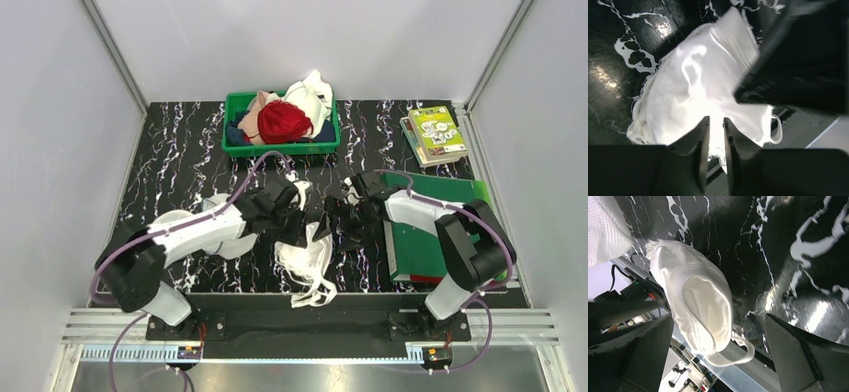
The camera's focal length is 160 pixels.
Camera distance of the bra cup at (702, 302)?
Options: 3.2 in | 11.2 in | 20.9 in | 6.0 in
6.0 in
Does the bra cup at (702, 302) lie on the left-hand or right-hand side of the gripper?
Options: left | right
left
